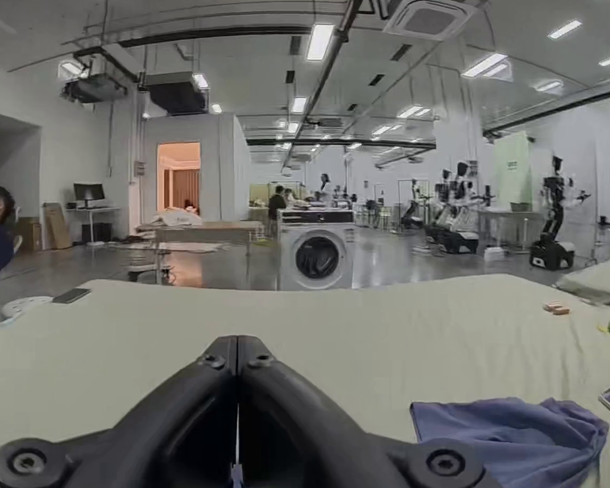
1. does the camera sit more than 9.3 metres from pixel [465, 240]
no
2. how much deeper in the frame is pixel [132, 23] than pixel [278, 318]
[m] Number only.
3.89
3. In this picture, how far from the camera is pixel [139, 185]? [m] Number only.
6.46
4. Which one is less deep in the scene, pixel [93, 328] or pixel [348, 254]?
pixel [93, 328]
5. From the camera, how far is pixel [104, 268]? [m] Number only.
3.47
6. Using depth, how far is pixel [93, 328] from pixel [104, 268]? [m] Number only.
3.52
